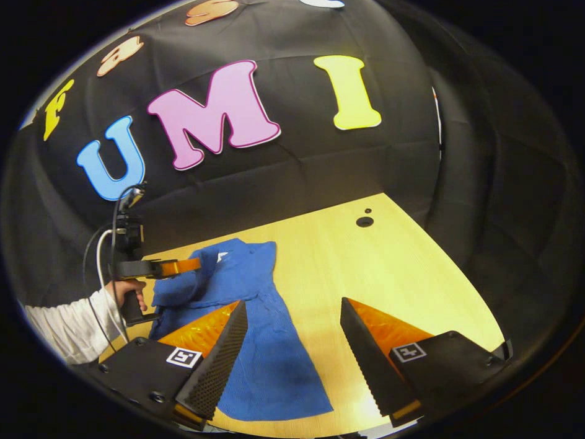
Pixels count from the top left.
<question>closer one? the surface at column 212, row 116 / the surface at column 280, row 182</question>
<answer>That's the surface at column 212, row 116.</answer>
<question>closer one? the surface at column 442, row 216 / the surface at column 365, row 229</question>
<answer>That's the surface at column 365, row 229.</answer>
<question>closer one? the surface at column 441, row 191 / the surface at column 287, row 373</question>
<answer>That's the surface at column 287, row 373.</answer>
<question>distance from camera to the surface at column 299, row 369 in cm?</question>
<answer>I'd estimate 23.8 cm.</answer>
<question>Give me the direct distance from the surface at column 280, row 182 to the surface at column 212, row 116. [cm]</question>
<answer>About 31.9 cm.</answer>
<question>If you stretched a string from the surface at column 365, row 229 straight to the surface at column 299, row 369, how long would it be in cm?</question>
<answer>roughly 44.4 cm</answer>
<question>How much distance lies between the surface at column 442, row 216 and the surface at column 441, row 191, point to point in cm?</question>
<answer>It's about 12.1 cm.</answer>
